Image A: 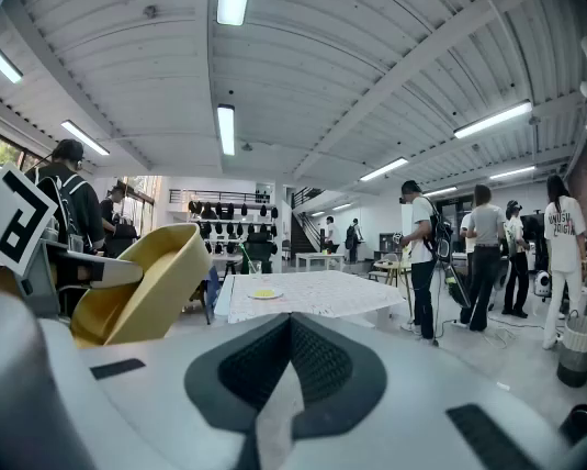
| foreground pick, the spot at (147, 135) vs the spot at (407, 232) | The spot at (147, 135) |
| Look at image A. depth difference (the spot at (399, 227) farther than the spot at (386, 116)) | 2.77 m |
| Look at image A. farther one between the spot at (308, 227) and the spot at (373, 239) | The spot at (308, 227) |
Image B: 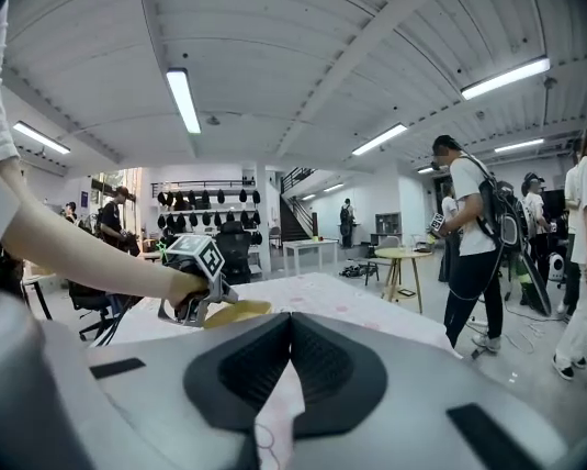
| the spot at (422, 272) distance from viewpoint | 3.00 m |
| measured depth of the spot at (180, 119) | 2.00 m |
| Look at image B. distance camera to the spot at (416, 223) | 4.57 m |
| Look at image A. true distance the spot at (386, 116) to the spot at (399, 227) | 3.77 m |
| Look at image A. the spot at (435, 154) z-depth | 2.67 m |
